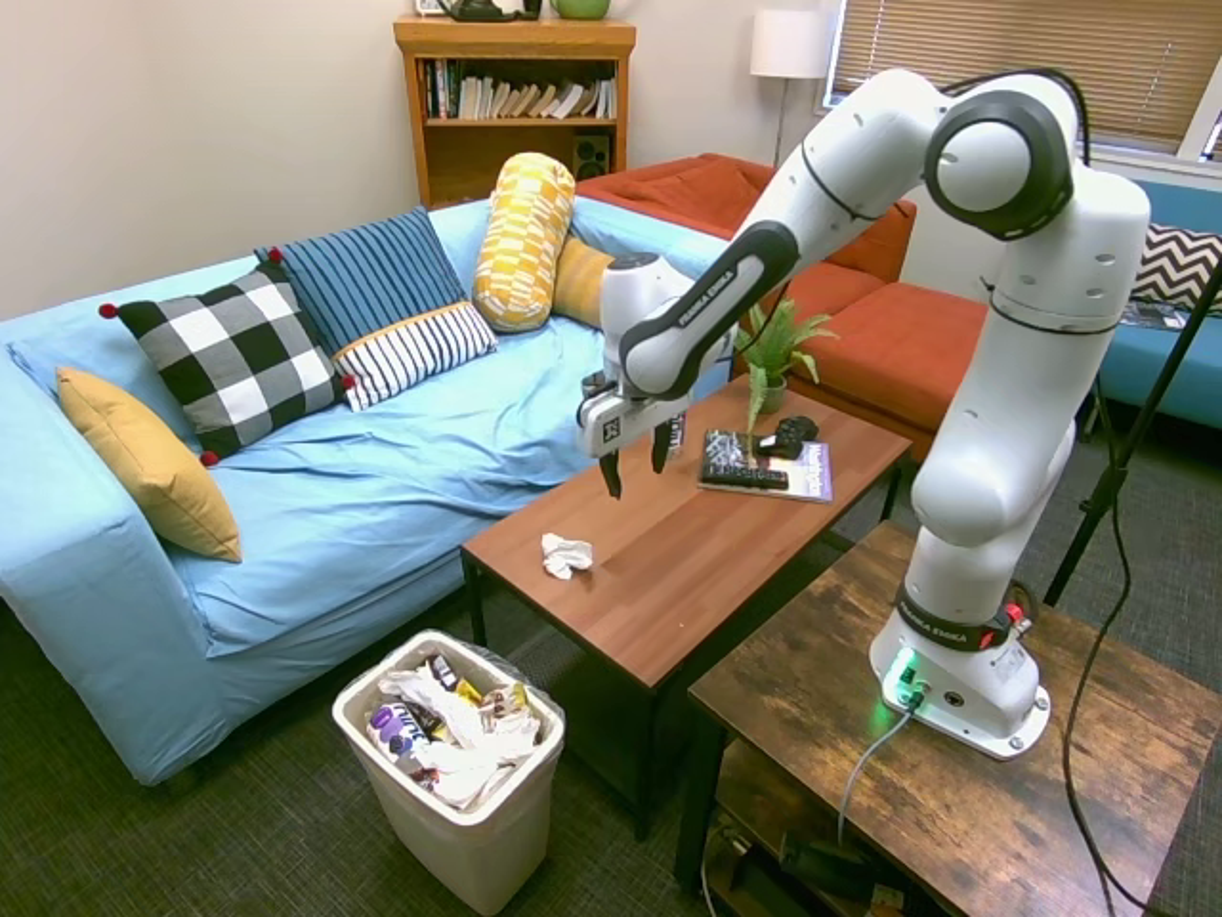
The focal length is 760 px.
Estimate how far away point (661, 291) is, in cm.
93.1
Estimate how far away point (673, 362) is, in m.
0.848
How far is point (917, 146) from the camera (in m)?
0.685
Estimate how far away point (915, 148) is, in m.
0.686
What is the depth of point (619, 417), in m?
1.033
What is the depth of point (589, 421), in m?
1.002
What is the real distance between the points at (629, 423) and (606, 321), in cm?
15.2
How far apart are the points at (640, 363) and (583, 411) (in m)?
0.158
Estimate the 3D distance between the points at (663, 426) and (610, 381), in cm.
14.1
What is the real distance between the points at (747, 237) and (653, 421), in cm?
37.1
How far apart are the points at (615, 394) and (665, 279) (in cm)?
17.2
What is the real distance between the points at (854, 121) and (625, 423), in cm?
48.0
